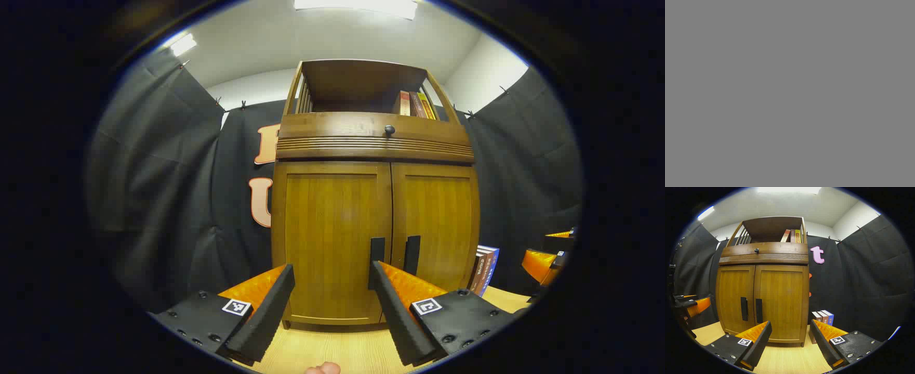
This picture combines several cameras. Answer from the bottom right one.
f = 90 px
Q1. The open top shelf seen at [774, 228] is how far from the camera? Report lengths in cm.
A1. 69.9 cm

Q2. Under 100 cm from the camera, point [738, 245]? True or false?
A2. true

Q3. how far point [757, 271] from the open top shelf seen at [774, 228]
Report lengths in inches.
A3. 24.6 in

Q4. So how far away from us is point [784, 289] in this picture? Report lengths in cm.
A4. 41.3 cm

